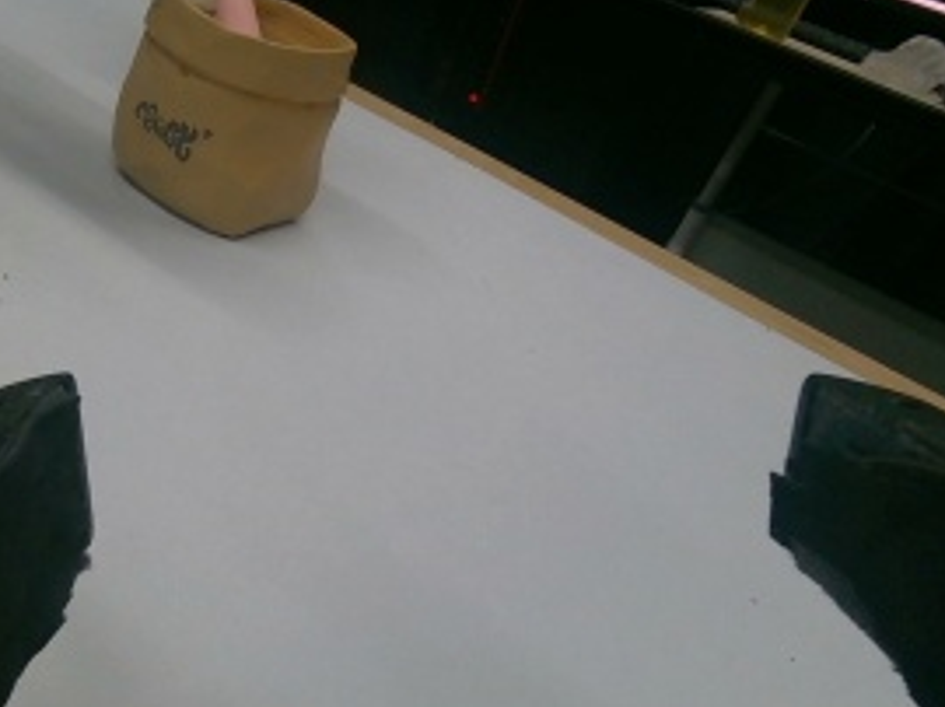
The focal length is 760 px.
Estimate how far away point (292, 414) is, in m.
0.224
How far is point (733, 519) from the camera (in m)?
0.246
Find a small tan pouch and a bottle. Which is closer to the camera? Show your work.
Small tan pouch: pixel (229, 99), depth ≈ 26.5 cm
Bottle: pixel (771, 12), depth ≈ 110.7 cm
Comparison: 26.5 < 110.7
Closer to the camera: small tan pouch
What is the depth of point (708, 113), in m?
1.512
